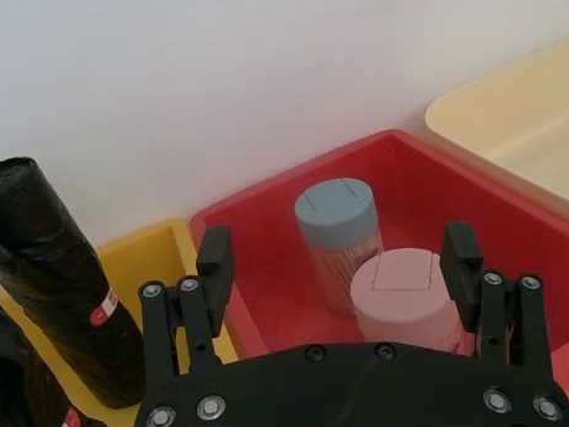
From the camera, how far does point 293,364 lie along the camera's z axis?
0.381 feet

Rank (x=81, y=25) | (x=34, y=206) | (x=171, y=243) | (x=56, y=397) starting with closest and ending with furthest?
(x=56, y=397), (x=34, y=206), (x=81, y=25), (x=171, y=243)

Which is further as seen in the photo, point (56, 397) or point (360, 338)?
point (360, 338)

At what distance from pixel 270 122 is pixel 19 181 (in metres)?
0.180

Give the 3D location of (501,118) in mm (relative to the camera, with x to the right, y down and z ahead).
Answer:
(202, -88, 436)

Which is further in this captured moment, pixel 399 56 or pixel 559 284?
pixel 399 56

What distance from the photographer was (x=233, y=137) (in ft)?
1.191

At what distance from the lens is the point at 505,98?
1.414ft

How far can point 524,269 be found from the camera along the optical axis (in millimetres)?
289

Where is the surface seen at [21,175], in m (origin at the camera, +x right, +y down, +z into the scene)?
(-0.129, -0.019, 0.250)

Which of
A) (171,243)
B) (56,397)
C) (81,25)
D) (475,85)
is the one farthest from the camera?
(475,85)

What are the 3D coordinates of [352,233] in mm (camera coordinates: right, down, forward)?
(41, 12, 293)

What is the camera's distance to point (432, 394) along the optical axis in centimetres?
10.5

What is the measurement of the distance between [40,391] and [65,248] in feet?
0.330

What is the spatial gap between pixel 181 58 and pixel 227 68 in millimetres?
32

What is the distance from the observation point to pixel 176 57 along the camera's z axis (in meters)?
0.325

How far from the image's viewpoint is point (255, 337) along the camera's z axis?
250mm

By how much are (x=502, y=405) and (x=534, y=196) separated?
0.210 m

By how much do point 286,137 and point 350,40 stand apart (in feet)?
0.291

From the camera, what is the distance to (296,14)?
34.4 centimetres

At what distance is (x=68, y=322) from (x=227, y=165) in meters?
0.151

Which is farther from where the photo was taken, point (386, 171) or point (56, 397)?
point (386, 171)

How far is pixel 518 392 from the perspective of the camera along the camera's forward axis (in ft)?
0.340
